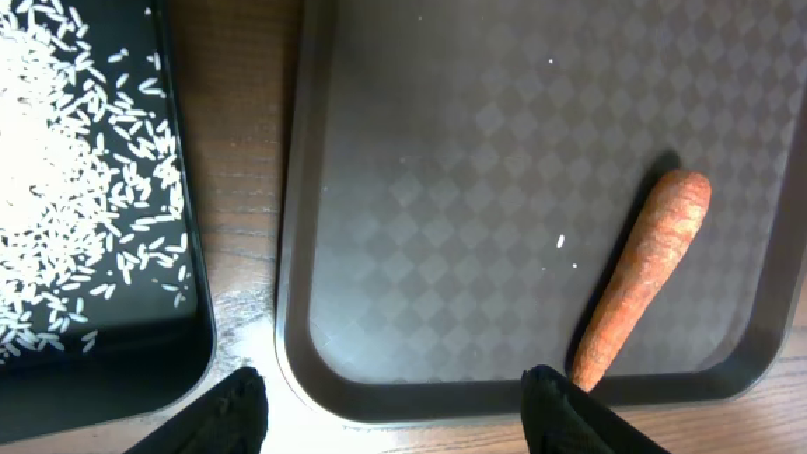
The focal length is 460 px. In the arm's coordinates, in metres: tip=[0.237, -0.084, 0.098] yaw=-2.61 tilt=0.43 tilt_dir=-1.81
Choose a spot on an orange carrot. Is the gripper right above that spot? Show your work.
Orange carrot: pixel (668, 223)
Going straight down, the gripper lands at: (312, 269)
Gap right in the image ≈ 0.166 m
Gap up in the image ≈ 0.018 m
Image right, in the arm's axes = (cos(yaw), sin(yaw)) = (cos(-2.61), sin(-2.61)) = (-0.862, -0.507)
Image up, in the arm's axes = (-sin(yaw), cos(yaw)) = (0.507, -0.862)
Move = gap right · image right + gap up · image up = 0.166 · (-0.862, -0.507) + 0.018 · (0.507, -0.862) = (-0.134, -0.100) m
New position = tip + move = (0.237, -0.084) + (-0.134, -0.100) = (0.103, -0.184) m
Length of the move = √((-0.134)² + (-0.100)²) = 0.167 m
Lined up (within 0.02 m)? 0.167 ≥ 0.02, so no
